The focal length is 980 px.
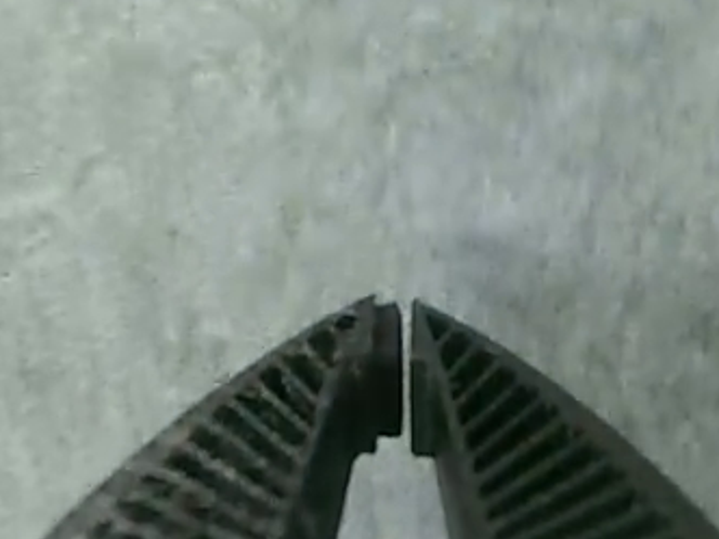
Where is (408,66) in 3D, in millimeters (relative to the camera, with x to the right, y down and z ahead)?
(7, -31, 148)

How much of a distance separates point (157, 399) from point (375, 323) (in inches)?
1.59

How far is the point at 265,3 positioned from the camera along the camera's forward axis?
0.152m

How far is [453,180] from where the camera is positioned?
14.5 cm

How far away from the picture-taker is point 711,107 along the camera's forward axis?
140 millimetres

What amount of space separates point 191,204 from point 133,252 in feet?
0.037

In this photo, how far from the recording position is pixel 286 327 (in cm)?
14.8

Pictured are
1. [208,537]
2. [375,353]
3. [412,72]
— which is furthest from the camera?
[412,72]

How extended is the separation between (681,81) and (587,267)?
31 millimetres

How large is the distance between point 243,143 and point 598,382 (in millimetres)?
64

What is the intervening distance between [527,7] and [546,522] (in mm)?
82

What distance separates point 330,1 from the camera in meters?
0.150

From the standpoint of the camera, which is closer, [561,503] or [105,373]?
[561,503]

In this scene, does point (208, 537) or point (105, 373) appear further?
point (105, 373)

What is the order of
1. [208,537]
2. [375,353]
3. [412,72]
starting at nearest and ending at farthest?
[208,537]
[375,353]
[412,72]

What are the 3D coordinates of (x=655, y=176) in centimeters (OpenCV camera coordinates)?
(4.3, -1.4, 14.1)

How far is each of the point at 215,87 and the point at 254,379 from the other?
0.056 metres

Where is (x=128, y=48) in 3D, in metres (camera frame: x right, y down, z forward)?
(-0.036, -0.034, 0.155)

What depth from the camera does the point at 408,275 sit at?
0.146 meters

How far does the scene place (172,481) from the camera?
0.099m

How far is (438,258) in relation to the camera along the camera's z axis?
145 millimetres

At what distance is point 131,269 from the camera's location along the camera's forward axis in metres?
0.153

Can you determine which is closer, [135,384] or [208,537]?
[208,537]
